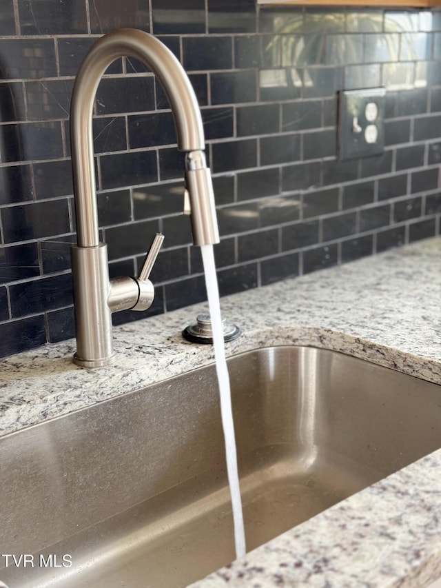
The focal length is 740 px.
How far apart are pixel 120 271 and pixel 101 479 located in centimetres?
34

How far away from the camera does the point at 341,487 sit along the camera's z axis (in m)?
1.14

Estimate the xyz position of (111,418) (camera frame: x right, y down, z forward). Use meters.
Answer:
(-0.15, 0.17, 1.01)

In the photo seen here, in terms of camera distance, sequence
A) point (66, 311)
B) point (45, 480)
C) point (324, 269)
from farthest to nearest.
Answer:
point (324, 269) → point (66, 311) → point (45, 480)

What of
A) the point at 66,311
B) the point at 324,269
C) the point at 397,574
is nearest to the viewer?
the point at 397,574

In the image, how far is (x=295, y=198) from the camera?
1.42 metres

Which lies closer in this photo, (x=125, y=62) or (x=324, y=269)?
(x=125, y=62)

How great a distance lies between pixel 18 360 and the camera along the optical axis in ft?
3.51

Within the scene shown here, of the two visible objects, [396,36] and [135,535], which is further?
[396,36]

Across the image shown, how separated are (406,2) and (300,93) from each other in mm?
302

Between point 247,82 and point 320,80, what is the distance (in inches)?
7.2

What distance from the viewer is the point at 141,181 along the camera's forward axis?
1176 millimetres

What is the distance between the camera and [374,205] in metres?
1.57

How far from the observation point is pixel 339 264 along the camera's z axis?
5.05 feet

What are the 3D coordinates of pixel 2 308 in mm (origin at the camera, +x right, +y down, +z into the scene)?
(-314, 21, 1059)

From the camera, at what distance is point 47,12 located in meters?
1.02

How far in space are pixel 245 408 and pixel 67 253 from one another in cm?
37

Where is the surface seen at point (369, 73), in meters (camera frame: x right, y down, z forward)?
(0.30, -0.44, 1.48)

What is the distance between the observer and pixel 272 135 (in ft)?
4.41

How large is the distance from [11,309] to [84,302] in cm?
14

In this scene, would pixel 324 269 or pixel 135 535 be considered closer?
pixel 135 535

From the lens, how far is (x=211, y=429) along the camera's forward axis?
113cm

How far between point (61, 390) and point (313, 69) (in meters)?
0.78
